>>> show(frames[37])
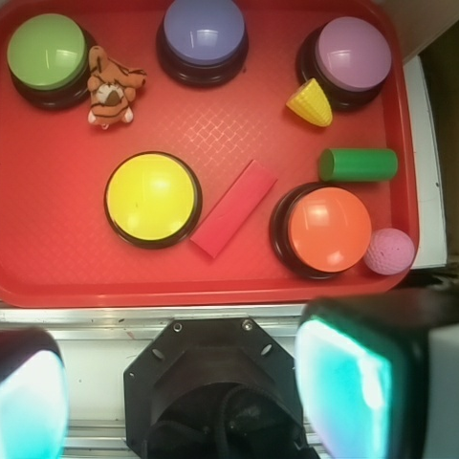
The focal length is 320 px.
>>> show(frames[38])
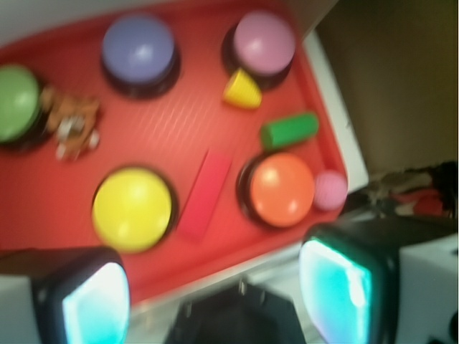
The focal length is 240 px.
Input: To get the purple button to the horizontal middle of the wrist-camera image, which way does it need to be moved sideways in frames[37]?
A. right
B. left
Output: B
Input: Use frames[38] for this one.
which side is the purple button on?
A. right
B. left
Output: B
